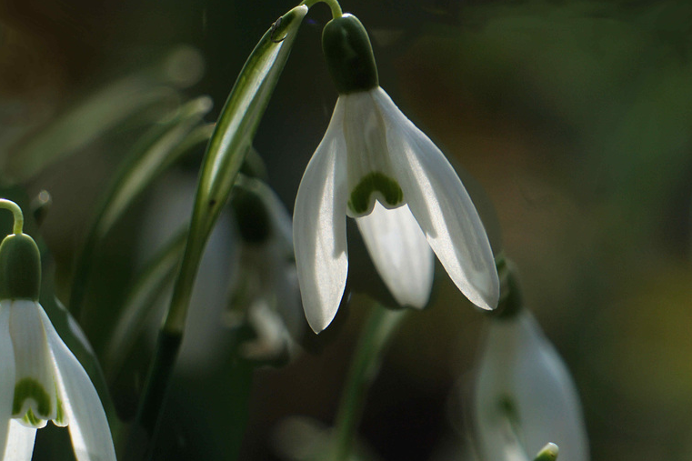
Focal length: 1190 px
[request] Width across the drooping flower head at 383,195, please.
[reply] 1.5cm
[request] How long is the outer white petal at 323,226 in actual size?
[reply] 2.0cm
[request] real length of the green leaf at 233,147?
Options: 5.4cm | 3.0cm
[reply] 3.0cm
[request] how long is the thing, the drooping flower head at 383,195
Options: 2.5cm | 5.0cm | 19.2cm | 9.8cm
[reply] 2.5cm
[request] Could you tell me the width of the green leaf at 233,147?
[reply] 0.3cm
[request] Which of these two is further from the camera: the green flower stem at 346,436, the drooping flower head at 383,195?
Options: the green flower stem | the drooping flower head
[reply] the green flower stem
